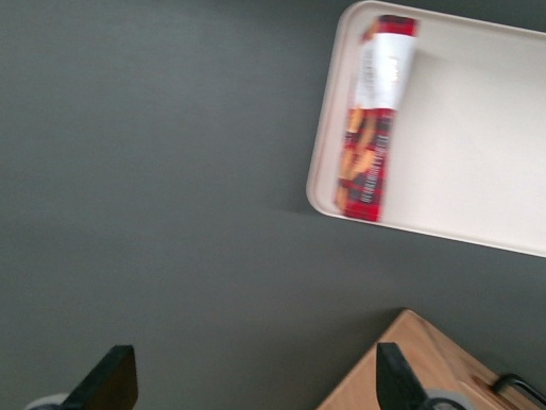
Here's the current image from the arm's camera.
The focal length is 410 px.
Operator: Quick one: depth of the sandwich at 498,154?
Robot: not visible
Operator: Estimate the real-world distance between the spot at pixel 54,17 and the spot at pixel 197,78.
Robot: approx. 19.6 cm
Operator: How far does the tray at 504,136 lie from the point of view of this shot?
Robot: approx. 51.2 cm
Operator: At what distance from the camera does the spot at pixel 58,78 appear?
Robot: approx. 54.6 cm
